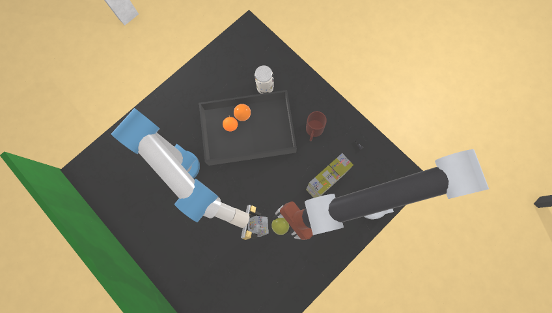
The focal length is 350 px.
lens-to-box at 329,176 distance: 1.3 meters
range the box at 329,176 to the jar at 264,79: 0.5 meters
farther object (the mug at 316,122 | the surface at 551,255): The surface at 551,255
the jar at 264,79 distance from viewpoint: 1.4 meters
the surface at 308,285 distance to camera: 1.4 meters
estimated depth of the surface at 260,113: 1.6 meters
